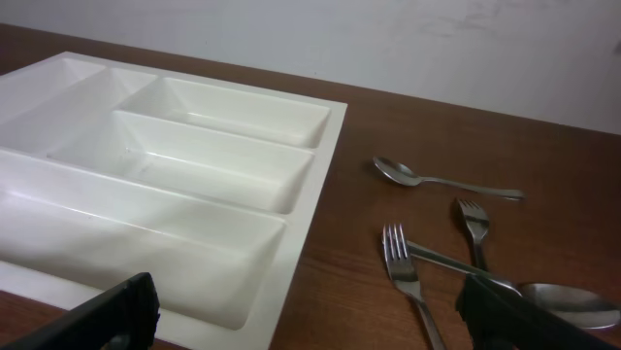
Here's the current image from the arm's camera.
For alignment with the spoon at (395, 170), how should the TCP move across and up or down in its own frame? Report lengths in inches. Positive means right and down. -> (4.0, 3.2)
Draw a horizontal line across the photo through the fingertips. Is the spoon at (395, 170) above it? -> yes
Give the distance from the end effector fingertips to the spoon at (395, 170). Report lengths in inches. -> 11.8
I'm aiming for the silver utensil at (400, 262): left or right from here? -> right
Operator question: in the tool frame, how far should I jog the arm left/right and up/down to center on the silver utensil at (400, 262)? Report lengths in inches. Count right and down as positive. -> (3.3, 4.8)
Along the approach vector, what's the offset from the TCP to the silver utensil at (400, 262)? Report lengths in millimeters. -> 157
